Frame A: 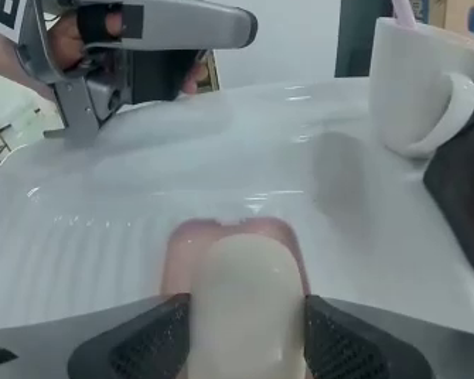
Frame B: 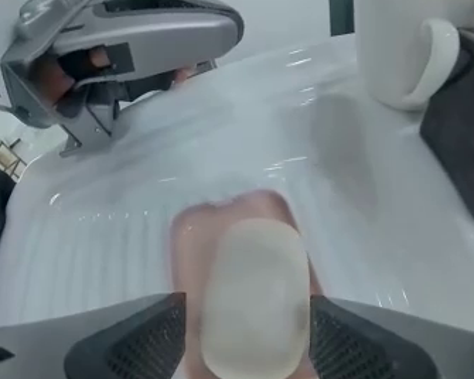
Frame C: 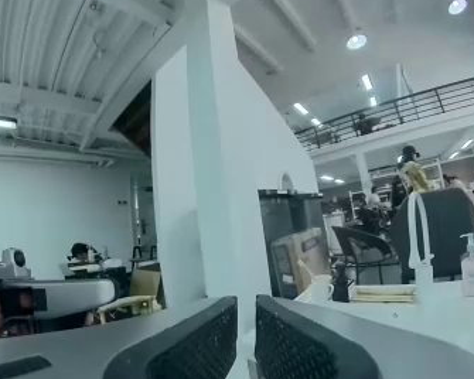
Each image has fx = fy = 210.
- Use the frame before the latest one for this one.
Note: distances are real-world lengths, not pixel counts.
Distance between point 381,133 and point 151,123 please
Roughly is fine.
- About 18 centimeters, straight-line.
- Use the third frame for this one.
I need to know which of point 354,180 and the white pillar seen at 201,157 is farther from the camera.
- Point 354,180 is more distant.
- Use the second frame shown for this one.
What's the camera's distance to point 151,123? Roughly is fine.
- Depth: 18 centimeters.
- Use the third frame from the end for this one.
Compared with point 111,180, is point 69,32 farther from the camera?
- no
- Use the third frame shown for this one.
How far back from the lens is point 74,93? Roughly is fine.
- It's about 218 centimeters away.
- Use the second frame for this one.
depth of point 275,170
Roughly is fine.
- Somewhere near 14 centimeters.
